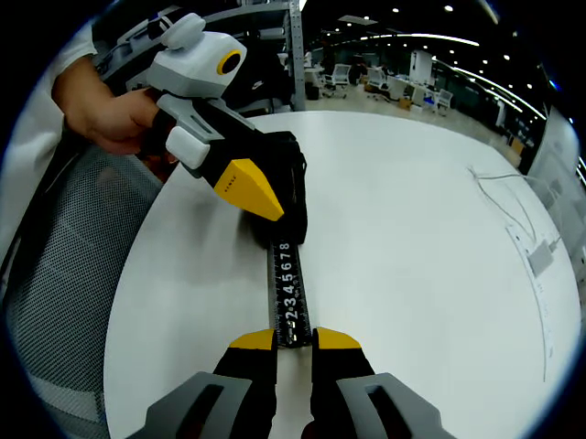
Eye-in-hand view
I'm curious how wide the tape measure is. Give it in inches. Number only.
0.9
